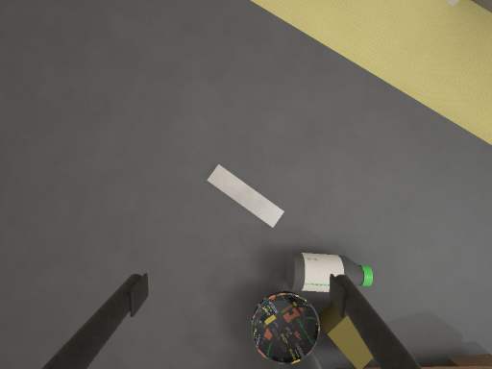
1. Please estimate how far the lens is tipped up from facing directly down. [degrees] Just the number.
4
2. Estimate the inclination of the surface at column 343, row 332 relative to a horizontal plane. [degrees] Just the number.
0
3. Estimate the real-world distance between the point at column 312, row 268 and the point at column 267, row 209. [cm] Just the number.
11.2
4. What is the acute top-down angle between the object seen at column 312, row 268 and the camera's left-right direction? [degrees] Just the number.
4
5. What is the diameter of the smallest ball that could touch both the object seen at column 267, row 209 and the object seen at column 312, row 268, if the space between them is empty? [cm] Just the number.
4.6
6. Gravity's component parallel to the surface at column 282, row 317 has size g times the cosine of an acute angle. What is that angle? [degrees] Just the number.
90
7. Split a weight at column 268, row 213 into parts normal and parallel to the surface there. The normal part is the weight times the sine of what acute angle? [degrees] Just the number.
90
